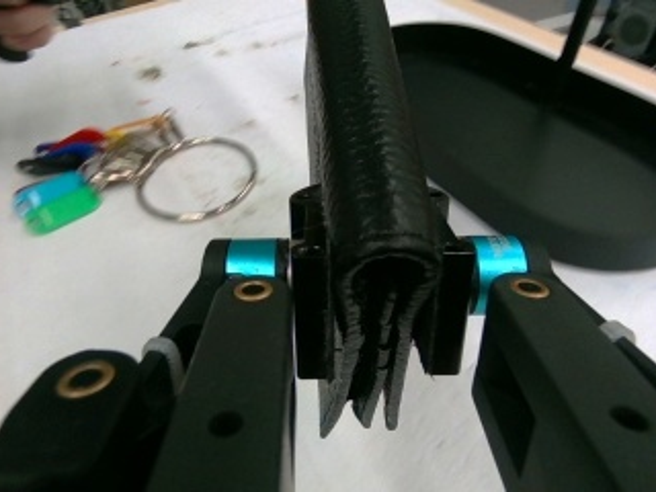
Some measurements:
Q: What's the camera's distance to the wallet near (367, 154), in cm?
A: The wallet near (367, 154) sits about 9.3 centimeters away.
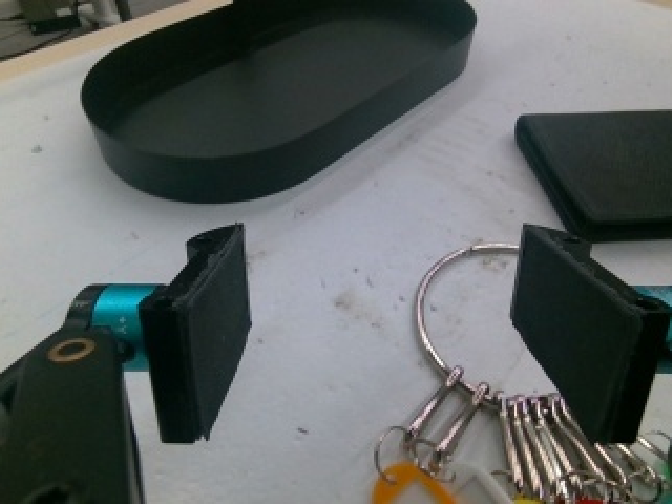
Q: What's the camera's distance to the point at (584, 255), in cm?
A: The point at (584, 255) sits about 8.9 centimeters away.
